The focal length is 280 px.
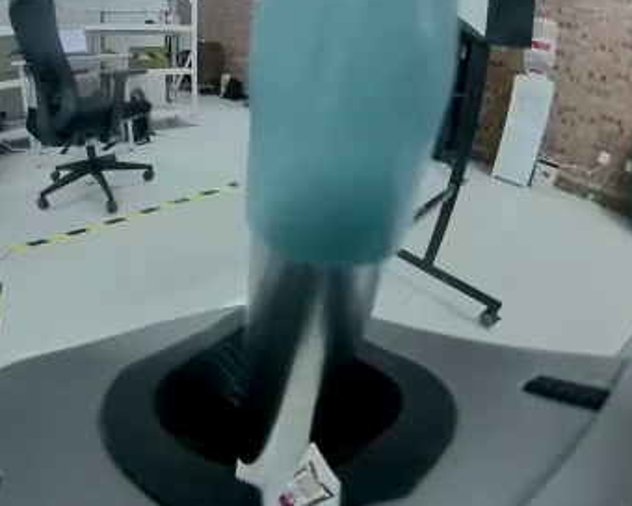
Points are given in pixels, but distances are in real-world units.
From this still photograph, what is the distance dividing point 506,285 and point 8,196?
244.9 centimetres

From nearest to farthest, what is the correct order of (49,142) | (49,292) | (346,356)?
(346,356)
(49,292)
(49,142)

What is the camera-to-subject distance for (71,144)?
0.93 m

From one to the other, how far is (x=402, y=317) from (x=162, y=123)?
276.5cm

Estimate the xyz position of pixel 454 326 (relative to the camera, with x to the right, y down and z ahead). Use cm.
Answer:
(44.4, 24.9, 91.8)

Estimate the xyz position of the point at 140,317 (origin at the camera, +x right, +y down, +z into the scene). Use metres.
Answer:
(-0.498, 0.214, 0.749)

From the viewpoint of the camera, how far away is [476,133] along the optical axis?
2.36 meters

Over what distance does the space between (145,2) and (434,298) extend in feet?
13.10

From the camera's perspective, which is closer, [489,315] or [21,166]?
[489,315]

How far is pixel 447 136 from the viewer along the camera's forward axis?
221.3 centimetres

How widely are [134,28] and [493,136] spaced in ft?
10.88

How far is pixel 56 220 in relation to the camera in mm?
955

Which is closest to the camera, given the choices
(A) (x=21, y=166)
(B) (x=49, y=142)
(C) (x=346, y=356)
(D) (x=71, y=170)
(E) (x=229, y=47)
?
(C) (x=346, y=356)

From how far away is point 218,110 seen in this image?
10.078 feet

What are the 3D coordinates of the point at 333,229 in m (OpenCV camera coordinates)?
(0.004, -0.005, 0.062)

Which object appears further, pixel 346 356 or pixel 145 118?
pixel 145 118

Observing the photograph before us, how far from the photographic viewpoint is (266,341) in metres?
0.07

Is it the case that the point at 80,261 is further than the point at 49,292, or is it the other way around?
the point at 80,261

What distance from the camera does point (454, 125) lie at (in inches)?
87.08

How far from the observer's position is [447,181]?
6.393ft

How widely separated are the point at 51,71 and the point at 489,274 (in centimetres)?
199.9

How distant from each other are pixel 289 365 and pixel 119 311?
891 millimetres

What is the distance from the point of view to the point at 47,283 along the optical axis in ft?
2.36
